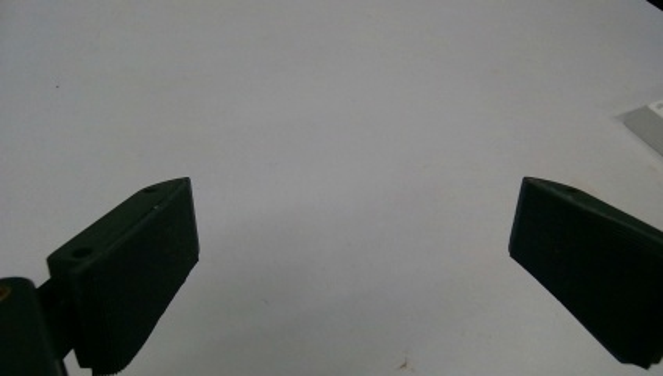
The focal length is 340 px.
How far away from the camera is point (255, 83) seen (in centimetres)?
26.8

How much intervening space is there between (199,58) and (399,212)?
202 mm

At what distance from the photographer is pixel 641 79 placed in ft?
1.243

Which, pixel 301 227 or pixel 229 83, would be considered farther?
pixel 229 83

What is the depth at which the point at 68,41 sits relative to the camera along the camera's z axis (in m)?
0.266

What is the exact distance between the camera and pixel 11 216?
0.590 feet

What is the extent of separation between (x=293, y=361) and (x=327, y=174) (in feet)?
0.375

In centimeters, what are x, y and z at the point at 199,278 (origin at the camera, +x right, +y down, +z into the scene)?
(-6.9, 4.7, 17.6)

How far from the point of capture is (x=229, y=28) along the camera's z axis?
0.305 meters

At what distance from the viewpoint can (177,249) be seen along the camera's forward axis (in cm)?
8.3

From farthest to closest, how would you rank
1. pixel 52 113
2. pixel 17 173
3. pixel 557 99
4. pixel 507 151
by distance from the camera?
1. pixel 557 99
2. pixel 507 151
3. pixel 52 113
4. pixel 17 173

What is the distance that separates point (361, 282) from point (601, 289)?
12.7cm

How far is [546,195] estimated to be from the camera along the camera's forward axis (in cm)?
8.5

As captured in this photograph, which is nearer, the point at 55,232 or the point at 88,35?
the point at 55,232

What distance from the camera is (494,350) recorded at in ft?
0.589

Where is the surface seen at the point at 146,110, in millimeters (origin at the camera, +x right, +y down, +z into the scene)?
(-130, -54, 236)

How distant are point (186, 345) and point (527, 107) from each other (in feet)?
1.071

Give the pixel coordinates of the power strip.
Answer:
[649,124]
